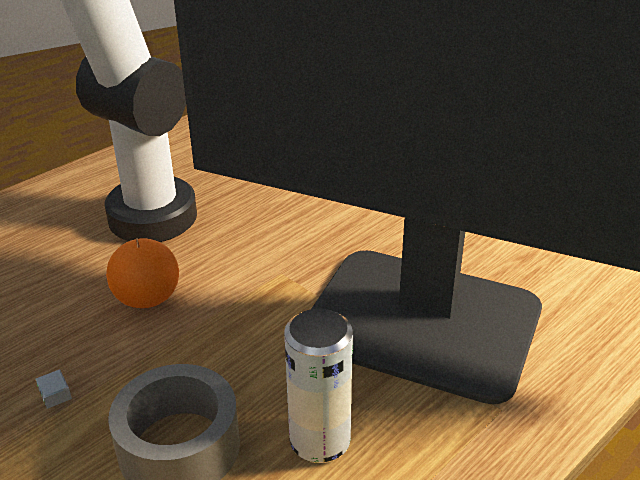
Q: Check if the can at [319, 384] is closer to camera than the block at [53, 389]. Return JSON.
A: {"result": true}
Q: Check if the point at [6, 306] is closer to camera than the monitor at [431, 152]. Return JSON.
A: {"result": false}
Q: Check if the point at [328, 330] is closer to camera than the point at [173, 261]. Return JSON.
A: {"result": true}
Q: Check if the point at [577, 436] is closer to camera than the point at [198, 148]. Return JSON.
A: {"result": true}
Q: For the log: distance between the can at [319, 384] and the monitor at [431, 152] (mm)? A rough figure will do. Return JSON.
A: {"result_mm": 228}
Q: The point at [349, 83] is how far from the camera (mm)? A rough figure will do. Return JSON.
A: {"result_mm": 690}
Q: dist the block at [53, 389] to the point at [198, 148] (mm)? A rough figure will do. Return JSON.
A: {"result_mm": 272}
